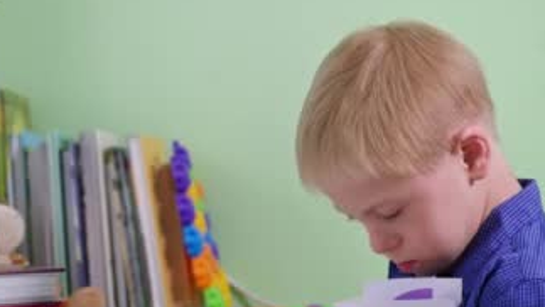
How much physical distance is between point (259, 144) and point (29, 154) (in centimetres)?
44

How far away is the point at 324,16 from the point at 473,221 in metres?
1.07

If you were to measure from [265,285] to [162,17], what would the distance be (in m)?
0.56

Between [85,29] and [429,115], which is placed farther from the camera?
[85,29]

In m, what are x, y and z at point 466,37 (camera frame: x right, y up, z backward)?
(0.37, 0.22, -2.11)

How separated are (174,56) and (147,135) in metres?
0.17

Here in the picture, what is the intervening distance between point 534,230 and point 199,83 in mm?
1167

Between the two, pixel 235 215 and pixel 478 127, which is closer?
pixel 478 127

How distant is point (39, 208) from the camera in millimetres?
1966

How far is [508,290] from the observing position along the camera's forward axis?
1.00 meters

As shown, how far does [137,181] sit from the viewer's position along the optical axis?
197cm

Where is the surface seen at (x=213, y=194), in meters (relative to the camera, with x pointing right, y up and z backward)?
(-0.11, -0.08, -2.14)

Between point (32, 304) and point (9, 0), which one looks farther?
point (9, 0)

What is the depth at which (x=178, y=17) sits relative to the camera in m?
2.19

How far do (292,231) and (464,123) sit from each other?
101 cm

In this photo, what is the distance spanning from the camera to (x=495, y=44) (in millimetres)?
2102

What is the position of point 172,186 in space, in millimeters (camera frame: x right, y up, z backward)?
(-181, -60, -2027)

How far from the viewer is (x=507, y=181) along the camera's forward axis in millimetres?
1179

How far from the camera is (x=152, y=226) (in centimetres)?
197

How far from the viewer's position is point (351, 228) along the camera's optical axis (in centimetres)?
211

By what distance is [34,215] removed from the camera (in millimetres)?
1970
